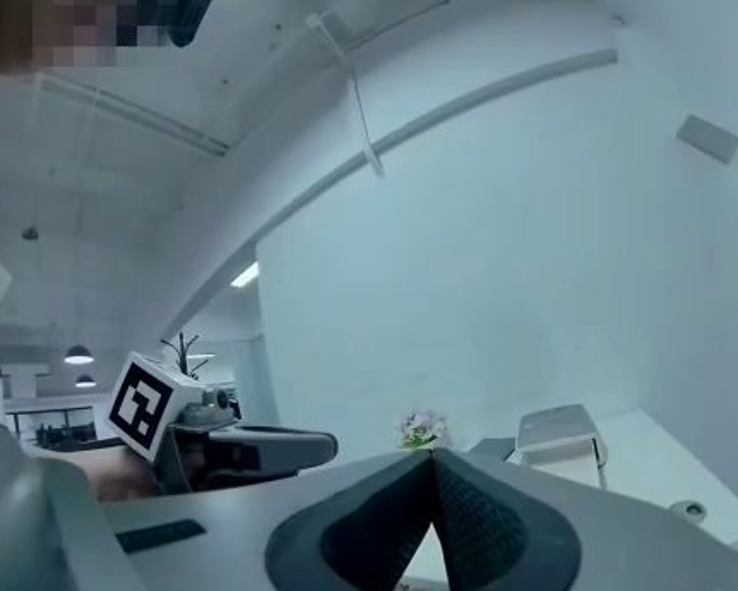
**Question:** What's the depth to the spot at x=529, y=310?
**Answer:** 0.76 m.

**Question:** Find the depth of the spot at x=209, y=355.
**Answer:** 3.95 m.

**Question:** Tell me if the spot at x=497, y=369 is farther away than the spot at x=208, y=357. (yes/no)
**Answer:** No.

